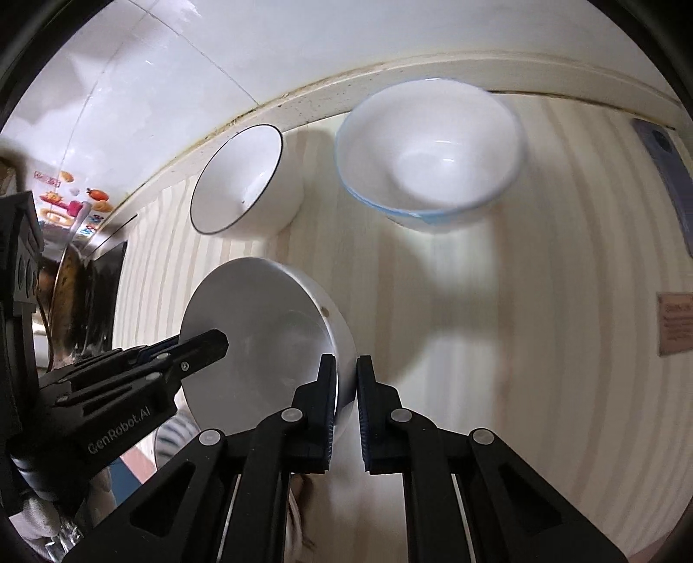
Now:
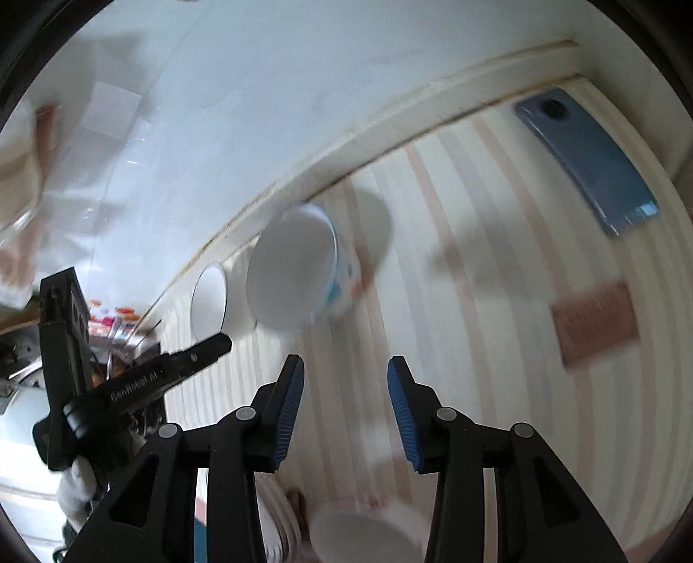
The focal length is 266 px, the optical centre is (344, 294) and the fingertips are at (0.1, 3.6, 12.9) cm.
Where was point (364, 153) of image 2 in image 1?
[499, 82]
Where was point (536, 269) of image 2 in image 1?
[651, 260]
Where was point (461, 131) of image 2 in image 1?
[593, 115]
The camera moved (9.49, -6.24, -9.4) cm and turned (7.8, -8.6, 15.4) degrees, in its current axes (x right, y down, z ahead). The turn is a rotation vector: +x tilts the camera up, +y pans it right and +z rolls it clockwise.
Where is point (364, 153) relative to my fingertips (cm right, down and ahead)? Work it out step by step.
In image 1: (499, 82)
Lens distortion: too large to triangulate
Estimated depth ~ 26.0 cm
Right of the camera ~ 2.2 cm
Down from the camera ~ -15.4 cm
From the fingertips = (right, down, depth) - fingertips = (2.2, -15.4, 26.0) - (0.1, 3.6, 12.9) = (2.1, -19.0, 13.1) cm
If I closed now, would that point be between the fingertips? no
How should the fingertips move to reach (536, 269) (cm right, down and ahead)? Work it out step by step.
In image 1: (651, 260)
Lens distortion: too large to triangulate
Estimated depth ~ 16.0 cm
Right of the camera ~ 14.4 cm
Down from the camera ~ -1.9 cm
From the fingertips = (right, down, depth) - fingertips = (14.4, -1.9, 16.0) - (0.1, 3.6, 12.9) = (14.3, -5.5, 3.1) cm
If I closed now, would that point be between the fingertips? no
